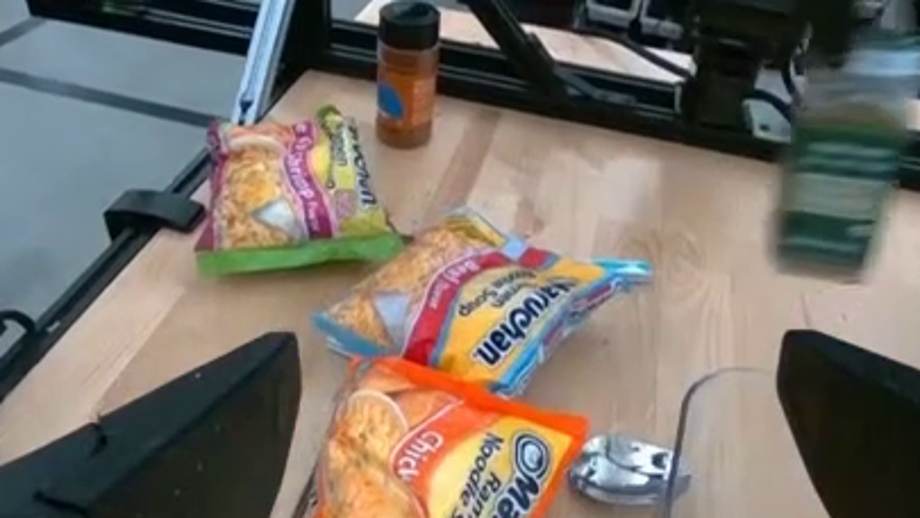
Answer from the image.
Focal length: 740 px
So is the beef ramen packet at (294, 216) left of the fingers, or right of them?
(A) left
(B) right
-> (A) left
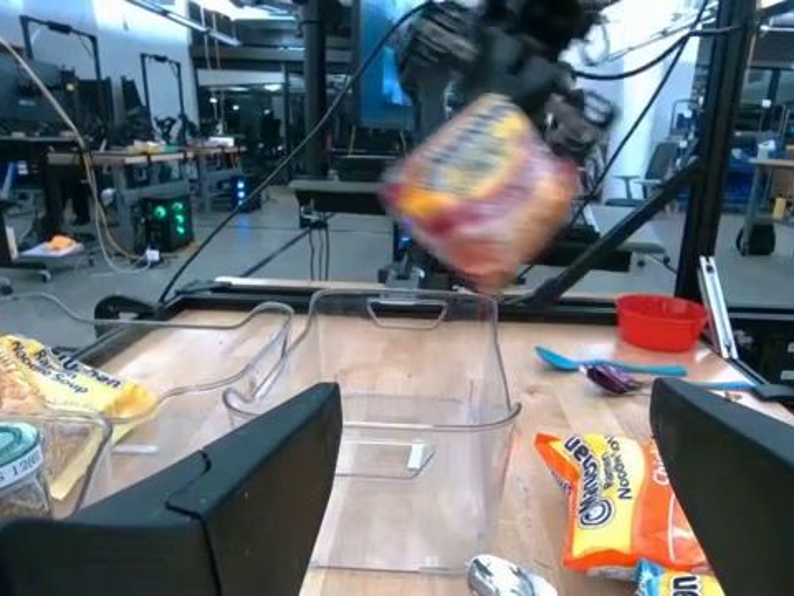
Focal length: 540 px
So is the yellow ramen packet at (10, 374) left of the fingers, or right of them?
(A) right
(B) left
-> (B) left
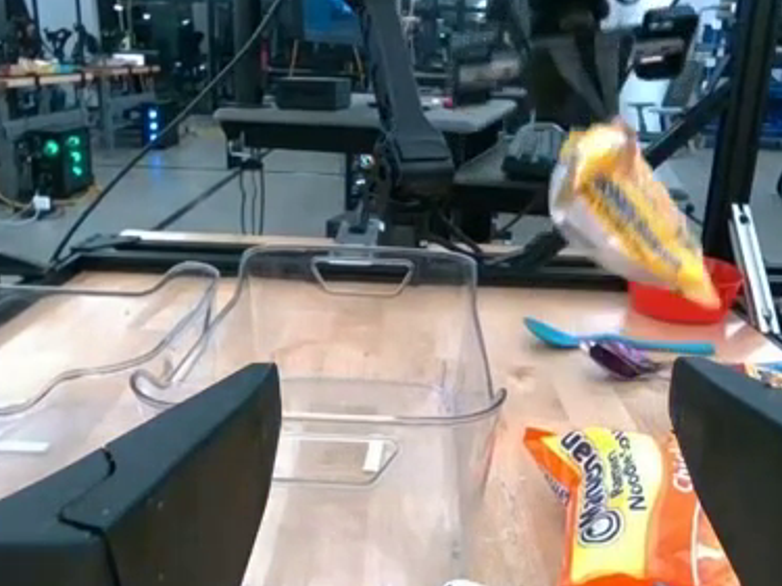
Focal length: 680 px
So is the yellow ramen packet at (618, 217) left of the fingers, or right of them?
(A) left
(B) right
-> (B) right
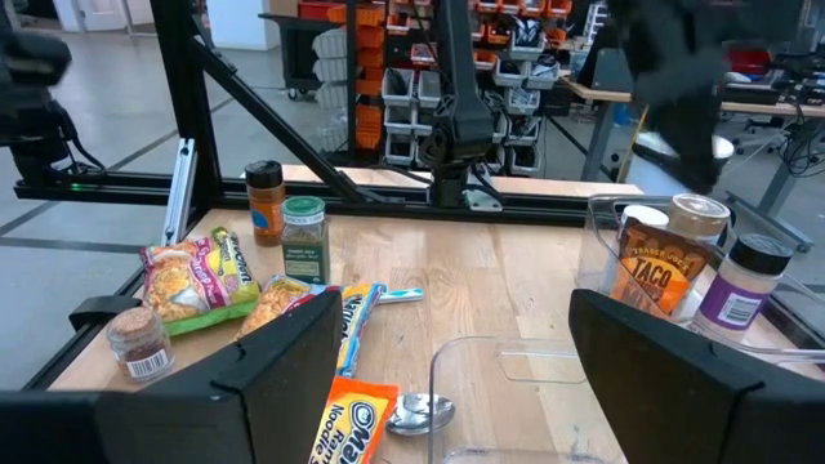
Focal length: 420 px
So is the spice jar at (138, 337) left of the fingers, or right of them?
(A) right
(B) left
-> (B) left
